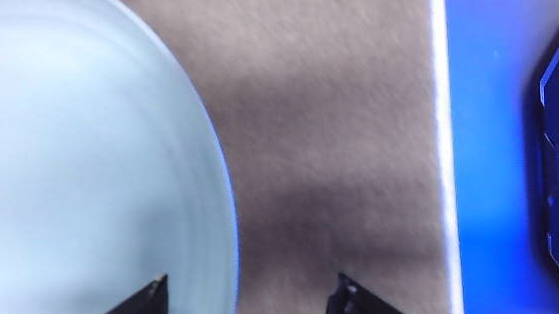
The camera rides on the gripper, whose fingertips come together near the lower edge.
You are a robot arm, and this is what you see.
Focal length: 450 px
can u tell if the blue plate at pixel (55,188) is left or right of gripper Left.
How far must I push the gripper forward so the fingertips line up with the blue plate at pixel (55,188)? 0.079 metres.
